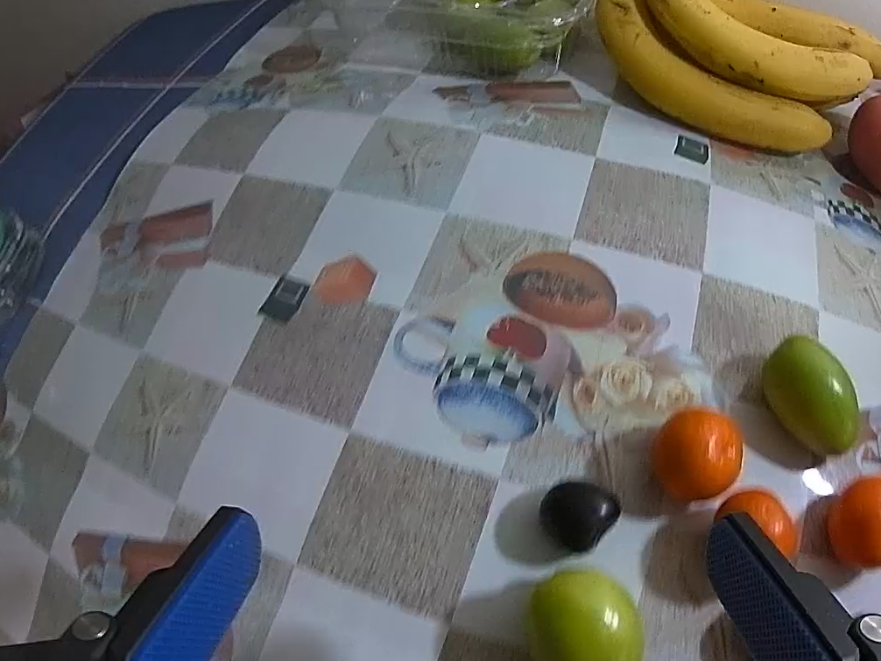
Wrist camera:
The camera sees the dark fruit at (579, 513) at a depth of 18.1 centimetres.
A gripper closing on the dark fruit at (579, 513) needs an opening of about 2.5 centimetres.
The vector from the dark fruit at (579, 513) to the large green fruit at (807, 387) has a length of 10.5 centimetres.
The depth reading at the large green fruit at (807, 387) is 18.5 centimetres.
